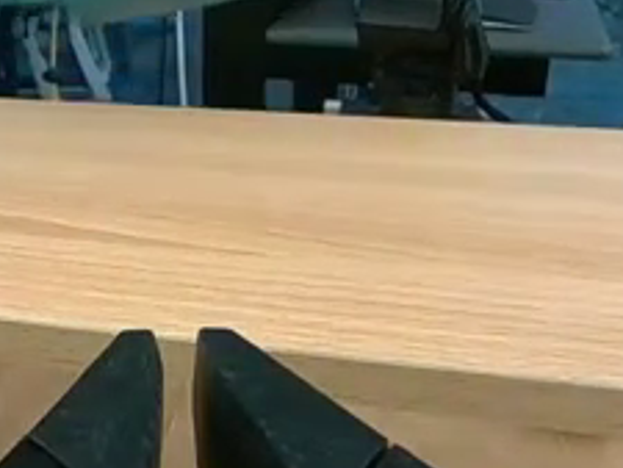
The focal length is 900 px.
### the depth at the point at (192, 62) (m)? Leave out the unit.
1.180

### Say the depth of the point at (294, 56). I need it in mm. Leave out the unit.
1101

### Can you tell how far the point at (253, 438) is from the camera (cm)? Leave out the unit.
7.9

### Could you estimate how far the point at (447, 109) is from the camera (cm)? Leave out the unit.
72.4

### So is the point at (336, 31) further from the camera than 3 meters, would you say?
nope

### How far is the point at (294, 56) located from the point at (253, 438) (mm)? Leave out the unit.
1049

